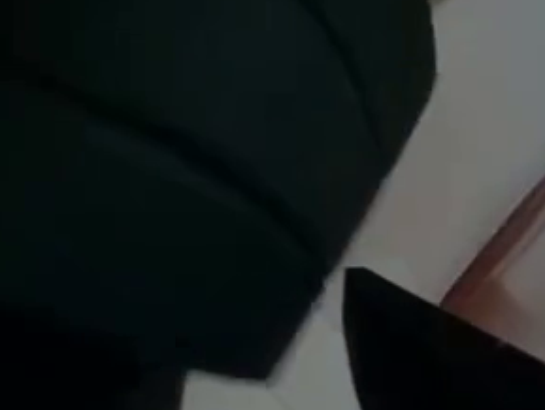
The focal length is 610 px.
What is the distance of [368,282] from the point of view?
99 millimetres

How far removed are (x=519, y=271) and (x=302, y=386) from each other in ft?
0.30

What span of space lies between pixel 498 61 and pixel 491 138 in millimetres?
21

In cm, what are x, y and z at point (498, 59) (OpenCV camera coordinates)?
(6.2, -4.0, 17.4)

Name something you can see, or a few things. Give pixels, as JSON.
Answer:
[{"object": "black slide", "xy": [149, 95]}]

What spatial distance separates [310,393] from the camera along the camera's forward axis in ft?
0.49

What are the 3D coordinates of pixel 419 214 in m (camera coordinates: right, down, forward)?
(0.038, 0.002, 0.166)

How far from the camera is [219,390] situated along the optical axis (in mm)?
140

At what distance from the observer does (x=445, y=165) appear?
0.554 ft

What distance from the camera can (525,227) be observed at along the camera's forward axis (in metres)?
0.20

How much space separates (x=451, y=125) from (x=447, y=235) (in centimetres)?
3.0

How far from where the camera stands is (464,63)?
168 mm

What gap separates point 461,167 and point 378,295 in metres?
0.09

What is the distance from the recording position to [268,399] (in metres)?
0.15

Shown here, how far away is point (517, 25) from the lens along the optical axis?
176 millimetres
